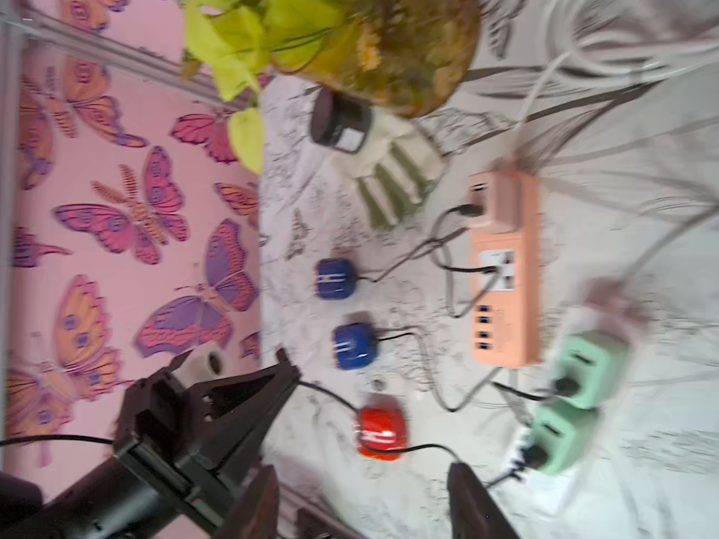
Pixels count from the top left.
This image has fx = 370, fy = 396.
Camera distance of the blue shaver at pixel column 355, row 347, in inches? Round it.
18in

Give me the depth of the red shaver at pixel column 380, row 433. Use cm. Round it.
43cm

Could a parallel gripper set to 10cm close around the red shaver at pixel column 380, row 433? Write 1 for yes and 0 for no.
1

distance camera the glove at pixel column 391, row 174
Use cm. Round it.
45cm

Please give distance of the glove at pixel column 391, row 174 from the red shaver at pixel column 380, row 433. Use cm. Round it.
29cm

